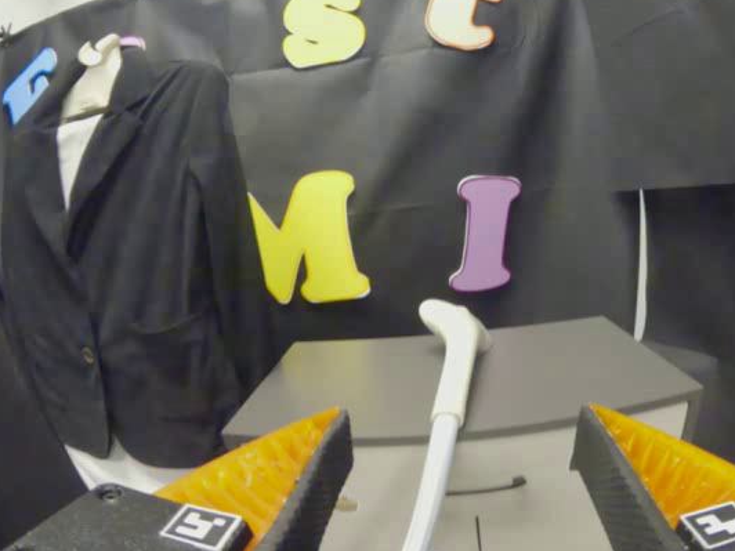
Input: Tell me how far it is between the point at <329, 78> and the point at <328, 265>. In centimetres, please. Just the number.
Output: 46.0
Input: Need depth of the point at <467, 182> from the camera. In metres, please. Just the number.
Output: 0.918
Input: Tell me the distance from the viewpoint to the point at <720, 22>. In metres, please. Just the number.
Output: 0.440
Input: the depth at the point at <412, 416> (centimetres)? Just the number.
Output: 48.0
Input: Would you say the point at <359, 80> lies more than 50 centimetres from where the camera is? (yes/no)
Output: yes
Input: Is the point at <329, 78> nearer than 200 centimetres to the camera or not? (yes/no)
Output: yes
